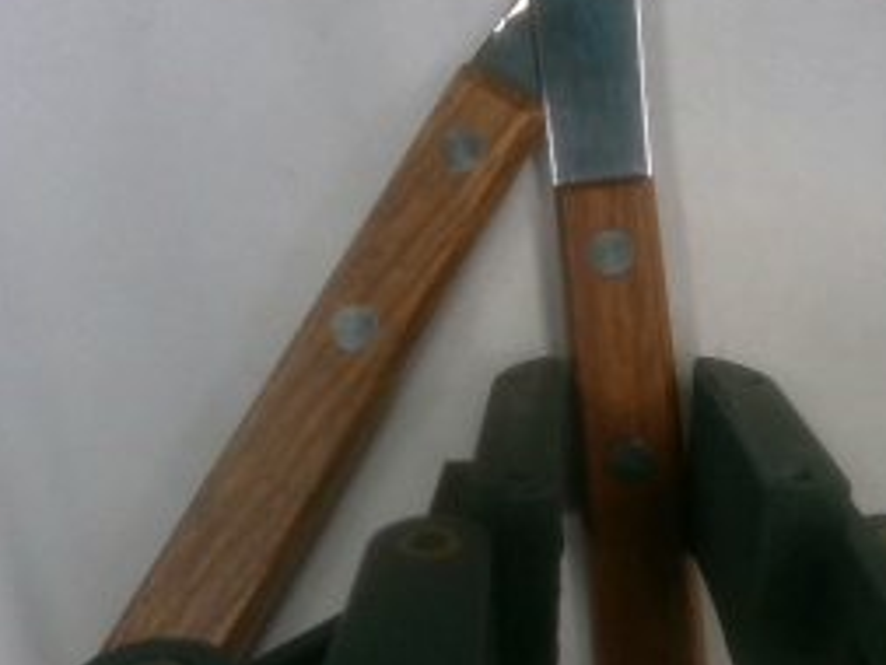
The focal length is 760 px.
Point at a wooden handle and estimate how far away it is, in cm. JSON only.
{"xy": [257, 509], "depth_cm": 9.9}
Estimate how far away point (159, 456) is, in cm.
10.9
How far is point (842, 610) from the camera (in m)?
0.064
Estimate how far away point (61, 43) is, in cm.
10.7
